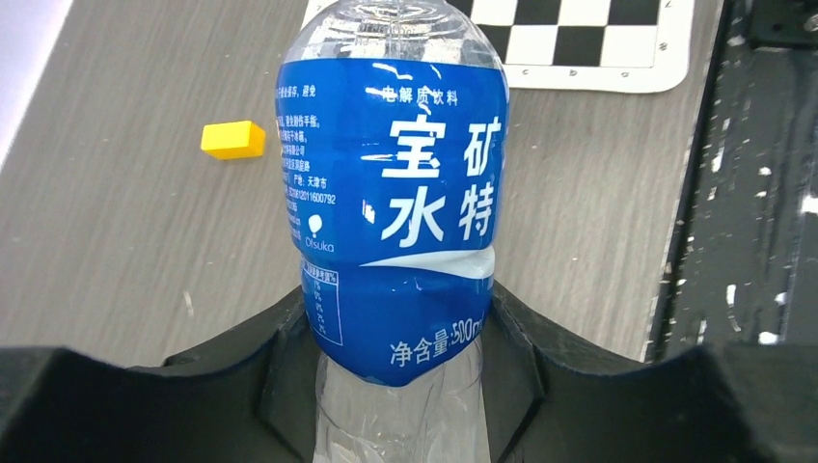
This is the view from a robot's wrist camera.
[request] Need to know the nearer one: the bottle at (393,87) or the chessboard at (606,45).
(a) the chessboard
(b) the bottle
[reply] (b)
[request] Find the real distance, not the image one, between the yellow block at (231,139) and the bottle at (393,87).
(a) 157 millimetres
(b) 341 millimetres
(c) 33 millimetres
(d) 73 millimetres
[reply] (b)
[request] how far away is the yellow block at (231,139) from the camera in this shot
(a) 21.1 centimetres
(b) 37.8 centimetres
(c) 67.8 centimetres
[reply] (b)
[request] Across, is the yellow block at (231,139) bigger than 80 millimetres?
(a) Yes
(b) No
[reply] (b)
